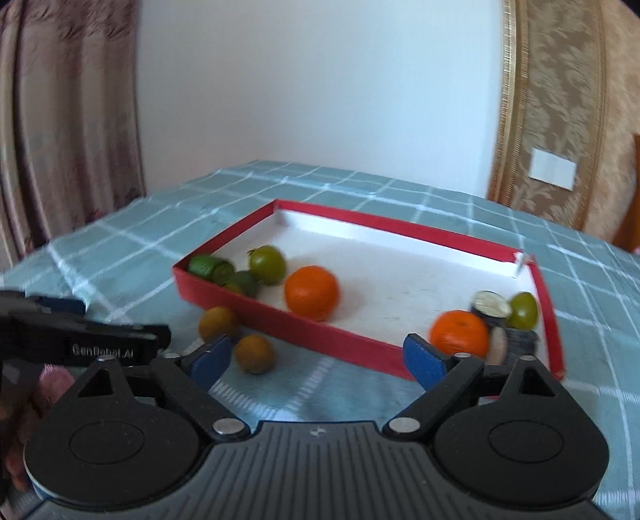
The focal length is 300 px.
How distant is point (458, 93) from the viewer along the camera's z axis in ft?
2.303

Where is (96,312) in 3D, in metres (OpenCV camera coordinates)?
(-0.211, 0.043, 0.228)

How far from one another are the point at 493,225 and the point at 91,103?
1198mm

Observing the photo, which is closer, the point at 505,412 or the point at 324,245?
the point at 505,412

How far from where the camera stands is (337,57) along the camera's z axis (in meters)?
0.724

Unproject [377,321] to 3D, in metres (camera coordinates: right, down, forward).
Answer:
(0.049, 0.045, 0.241)

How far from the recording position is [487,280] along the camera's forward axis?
0.964 ft

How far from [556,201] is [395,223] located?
0.756 metres

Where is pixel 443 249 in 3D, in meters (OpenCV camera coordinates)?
(0.144, -0.021, 0.322)

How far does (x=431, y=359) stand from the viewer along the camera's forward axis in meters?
0.102

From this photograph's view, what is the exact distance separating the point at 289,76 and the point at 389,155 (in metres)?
0.391

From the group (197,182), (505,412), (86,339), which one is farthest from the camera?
(197,182)

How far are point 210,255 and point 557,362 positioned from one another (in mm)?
300

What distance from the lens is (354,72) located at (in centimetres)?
73.9

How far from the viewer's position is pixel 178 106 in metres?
0.868

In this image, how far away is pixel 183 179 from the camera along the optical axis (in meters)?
1.007

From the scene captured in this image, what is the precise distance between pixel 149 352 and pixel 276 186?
46.5 centimetres

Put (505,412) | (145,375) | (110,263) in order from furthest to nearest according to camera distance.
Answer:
(110,263)
(145,375)
(505,412)

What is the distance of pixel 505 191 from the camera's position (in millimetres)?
721

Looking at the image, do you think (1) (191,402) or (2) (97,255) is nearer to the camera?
(1) (191,402)

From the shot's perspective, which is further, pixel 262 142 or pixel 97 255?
pixel 262 142

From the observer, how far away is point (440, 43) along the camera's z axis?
0.635 metres

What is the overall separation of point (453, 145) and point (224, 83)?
751 millimetres
